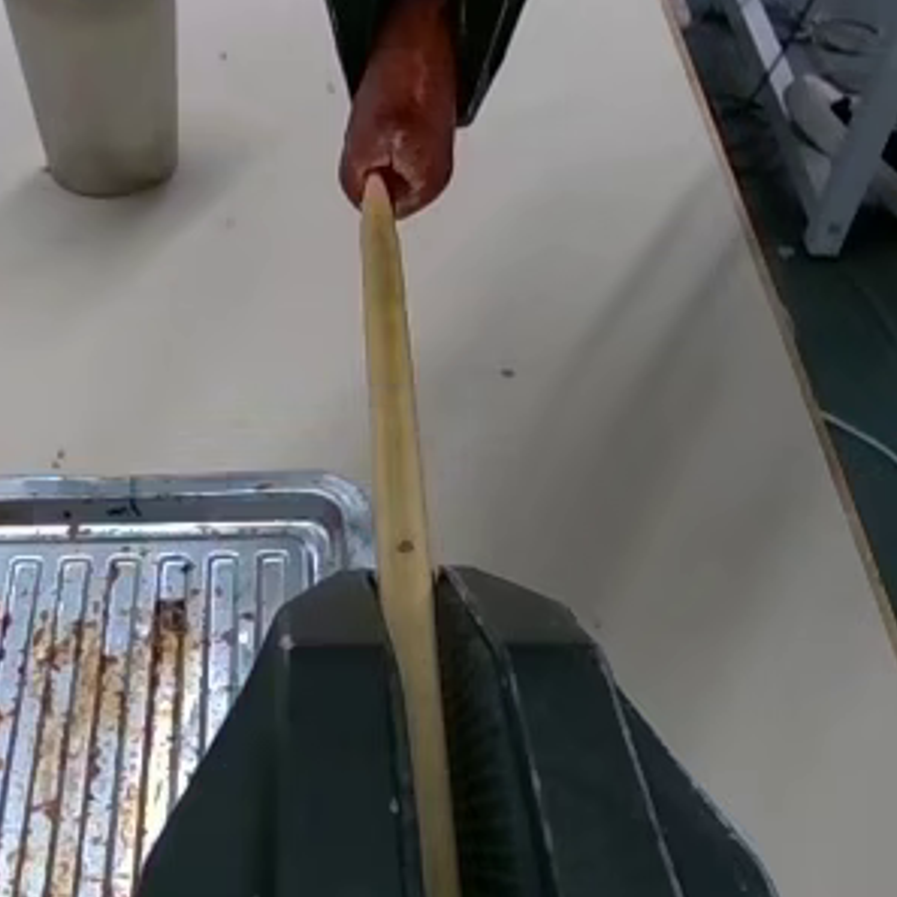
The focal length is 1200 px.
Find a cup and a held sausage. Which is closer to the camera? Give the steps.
Cup: at (86, 31), depth ≈ 38.1 cm
Held sausage: at (400, 58), depth ≈ 14.9 cm
Comparison: 14.9 < 38.1
Answer: held sausage
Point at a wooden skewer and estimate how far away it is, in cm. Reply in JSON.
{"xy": [391, 472], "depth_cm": 10.0}
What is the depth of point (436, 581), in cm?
9.2
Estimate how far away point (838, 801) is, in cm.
24.7
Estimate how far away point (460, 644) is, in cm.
8.2
